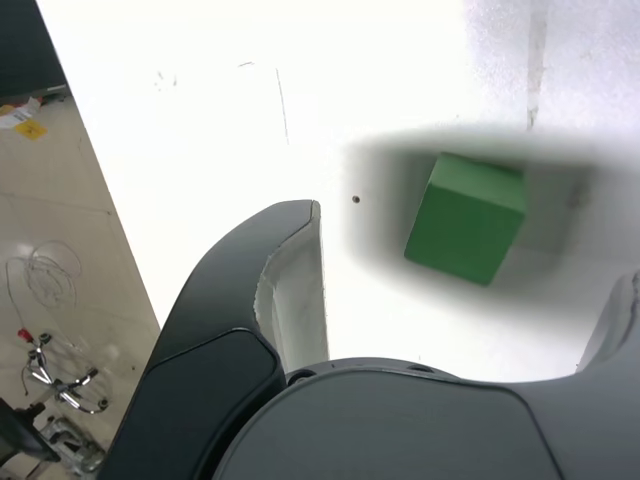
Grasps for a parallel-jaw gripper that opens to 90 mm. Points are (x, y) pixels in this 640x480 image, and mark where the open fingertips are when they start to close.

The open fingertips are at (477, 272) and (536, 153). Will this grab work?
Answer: Yes

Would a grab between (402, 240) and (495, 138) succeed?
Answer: Yes

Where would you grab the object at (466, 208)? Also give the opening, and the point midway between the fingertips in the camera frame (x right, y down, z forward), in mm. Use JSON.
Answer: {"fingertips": [[402, 187], [532, 228]], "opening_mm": 63, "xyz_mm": [72, -16, 188]}

